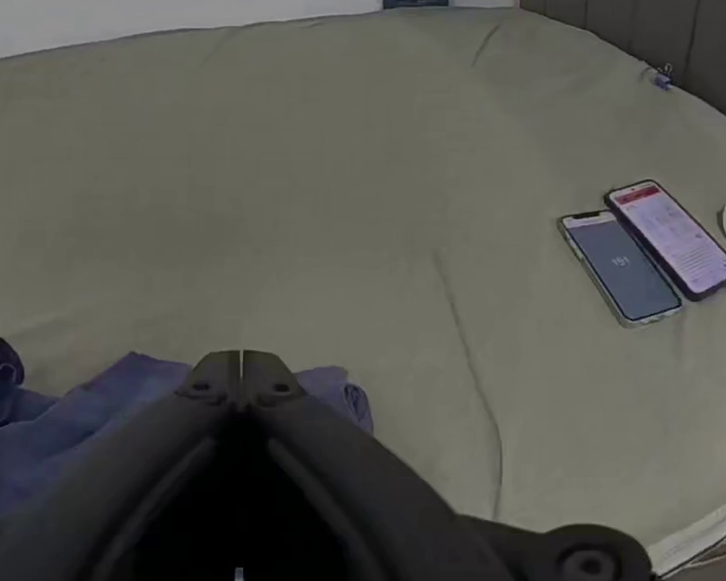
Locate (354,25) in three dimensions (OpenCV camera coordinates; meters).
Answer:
(-0.003, -0.574, 1.016)

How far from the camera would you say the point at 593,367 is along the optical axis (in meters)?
0.391

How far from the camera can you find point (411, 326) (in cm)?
42.1

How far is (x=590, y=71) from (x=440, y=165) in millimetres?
378

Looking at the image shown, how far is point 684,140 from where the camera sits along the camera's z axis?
0.586 meters

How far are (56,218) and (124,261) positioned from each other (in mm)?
122

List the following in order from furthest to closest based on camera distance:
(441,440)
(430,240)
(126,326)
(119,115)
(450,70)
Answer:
(450,70) > (119,115) > (430,240) > (126,326) > (441,440)

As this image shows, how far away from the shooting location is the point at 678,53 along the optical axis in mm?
665

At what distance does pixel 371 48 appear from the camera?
0.888 m

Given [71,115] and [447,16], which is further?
[447,16]

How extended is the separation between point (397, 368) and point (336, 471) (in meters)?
0.319

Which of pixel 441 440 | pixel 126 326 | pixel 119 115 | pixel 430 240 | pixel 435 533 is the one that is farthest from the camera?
pixel 119 115

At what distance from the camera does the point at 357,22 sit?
102.7 centimetres

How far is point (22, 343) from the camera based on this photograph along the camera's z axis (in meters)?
0.369

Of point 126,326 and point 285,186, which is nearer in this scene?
point 126,326

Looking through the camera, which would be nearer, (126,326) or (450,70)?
(126,326)

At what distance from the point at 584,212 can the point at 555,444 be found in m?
0.271

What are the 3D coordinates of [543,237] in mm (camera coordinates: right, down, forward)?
(181, -44, 498)

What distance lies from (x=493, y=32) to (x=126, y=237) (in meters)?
0.832

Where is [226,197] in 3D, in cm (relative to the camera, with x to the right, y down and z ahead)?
(-14.7, -9.8, 53.2)

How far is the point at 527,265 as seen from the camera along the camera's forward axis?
1.546 feet

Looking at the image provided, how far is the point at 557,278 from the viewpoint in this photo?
1.508 feet

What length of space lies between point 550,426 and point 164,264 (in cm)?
35.4
